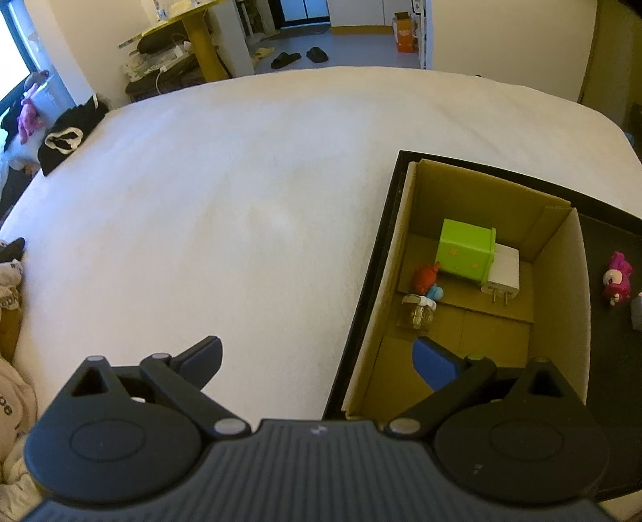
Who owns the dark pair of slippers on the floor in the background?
The photo can't tell us who owns them.

In the actual world, the spot at (x=387, y=76) is how far from the yellow table @ (x=197, y=36)? Give it in centimetres. Round it. Tell me briefly.
My estimate is 72 centimeters.

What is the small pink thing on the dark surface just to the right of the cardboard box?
It looks like a small pink toy figure.

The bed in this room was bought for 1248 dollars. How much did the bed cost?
The bed cost 1248 dollars.

How much depth separates the white plug adapter @ (x=503, y=271) from the spot at (x=118, y=227)? Give it in centimetres. Round it. Tell me briefly.
Roughly 17 centimeters.

What's the distance from my viewpoint to the yellow table @ (x=197, y=36)? Give it in centimetres. Round it. Tell me briefly.
Depth: 73 centimeters.

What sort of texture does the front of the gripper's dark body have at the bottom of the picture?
It is ribbed with narrow vertical ridges.

Am I right that the spot at (x=502, y=154) is closer to the camera than the spot at (x=441, y=377), or not?
No

